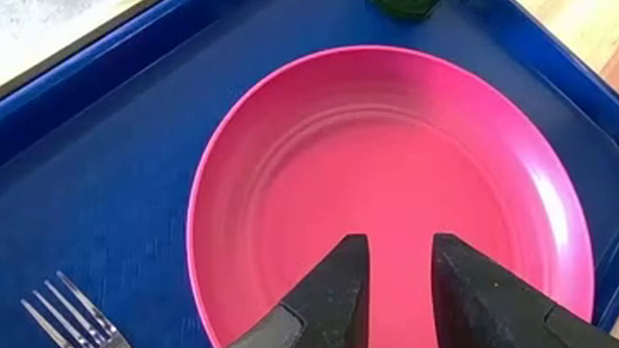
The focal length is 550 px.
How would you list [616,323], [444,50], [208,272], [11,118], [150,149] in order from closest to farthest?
[208,272] → [11,118] → [150,149] → [616,323] → [444,50]

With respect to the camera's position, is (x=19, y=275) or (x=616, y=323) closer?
(x=19, y=275)

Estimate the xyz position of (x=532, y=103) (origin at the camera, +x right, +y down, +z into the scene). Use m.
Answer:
(0.179, -0.057, 0.427)

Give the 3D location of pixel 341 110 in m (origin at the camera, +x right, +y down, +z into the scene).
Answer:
(0.022, -0.043, 0.369)

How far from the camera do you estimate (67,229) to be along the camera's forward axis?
31.7cm

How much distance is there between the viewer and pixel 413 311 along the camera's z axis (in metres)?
0.33

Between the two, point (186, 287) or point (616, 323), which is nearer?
point (186, 287)

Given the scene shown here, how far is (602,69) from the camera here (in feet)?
1.51

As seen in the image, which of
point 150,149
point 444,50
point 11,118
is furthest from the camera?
point 444,50

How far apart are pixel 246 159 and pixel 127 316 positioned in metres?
0.11

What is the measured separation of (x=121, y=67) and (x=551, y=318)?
0.33m

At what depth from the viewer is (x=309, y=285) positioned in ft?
0.27

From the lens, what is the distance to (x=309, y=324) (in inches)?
2.71

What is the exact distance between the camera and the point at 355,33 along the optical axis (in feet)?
1.35

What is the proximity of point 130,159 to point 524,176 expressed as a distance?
0.853 feet

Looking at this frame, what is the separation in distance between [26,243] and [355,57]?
21.9 cm

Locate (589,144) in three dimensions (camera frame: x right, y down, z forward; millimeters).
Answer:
(224, -24, 424)

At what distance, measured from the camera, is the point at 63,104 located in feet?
1.09

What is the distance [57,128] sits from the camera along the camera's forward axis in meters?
0.34

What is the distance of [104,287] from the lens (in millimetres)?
310

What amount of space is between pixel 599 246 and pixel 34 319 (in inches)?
14.45

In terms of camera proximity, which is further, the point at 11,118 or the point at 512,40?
the point at 512,40

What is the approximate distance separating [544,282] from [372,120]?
0.15m
